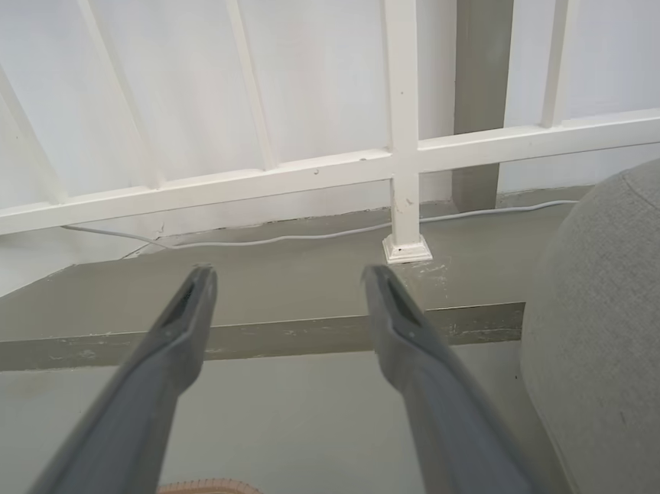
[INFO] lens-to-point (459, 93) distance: 76.0 centimetres
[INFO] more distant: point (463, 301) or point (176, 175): point (176, 175)
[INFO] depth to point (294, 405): 52.4 centimetres
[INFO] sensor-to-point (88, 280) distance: 74.1 centimetres
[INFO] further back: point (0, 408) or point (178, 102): point (178, 102)
